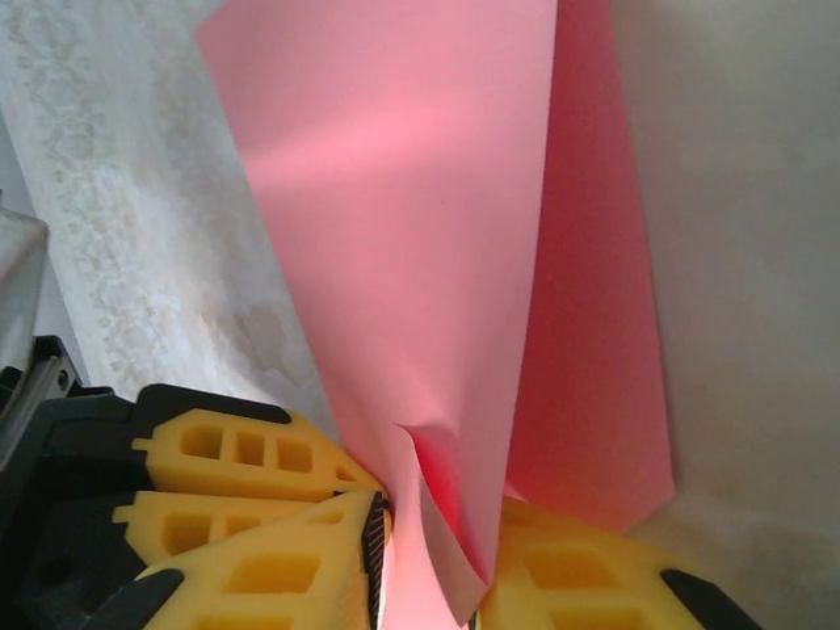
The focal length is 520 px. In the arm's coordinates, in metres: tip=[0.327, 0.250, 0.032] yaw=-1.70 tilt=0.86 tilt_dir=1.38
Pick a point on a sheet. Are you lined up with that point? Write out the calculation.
Sheet: at (407, 236)
Going straight down, the gripper lands at: (457, 494)
Offset right in the image ≈ -0.024 m
Offset up in the image ≈ 0.044 m
Image right, in the arm's axes = (cos(yaw), sin(yaw)) = (cos(-1.70), sin(-1.70)) = (-0.129, -0.992)
Image up, in the arm's axes = (-sin(yaw), cos(yaw)) = (0.992, -0.129)
Move = offset right * image right + offset up * image up = -0.024 * (-0.129, -0.992) + 0.044 * (0.992, -0.129) = (0.047, 0.018) m
Goal = tip + move = (0.327, 0.250) + (0.047, 0.018) = (0.374, 0.268) m
Distance to move = sqrt(0.047^2 + 0.018^2) = 0.050 m
Lined up (within 0.02 m)? 0.050 >= 0.02, so no
